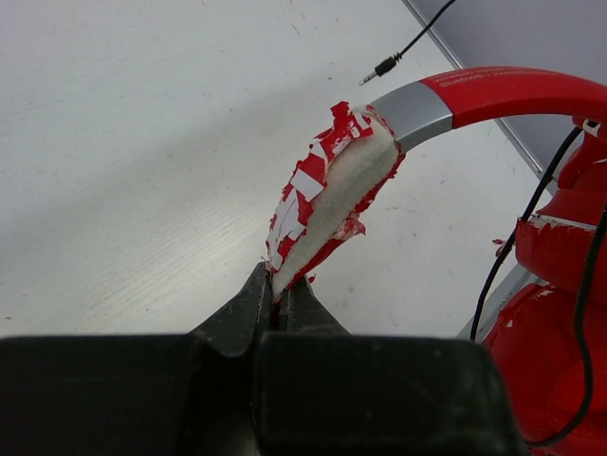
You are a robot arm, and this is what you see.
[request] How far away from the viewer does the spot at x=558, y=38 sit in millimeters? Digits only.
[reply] 459
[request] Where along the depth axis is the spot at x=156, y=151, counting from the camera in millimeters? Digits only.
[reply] 321
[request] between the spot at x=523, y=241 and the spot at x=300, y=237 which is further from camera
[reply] spot at x=523, y=241
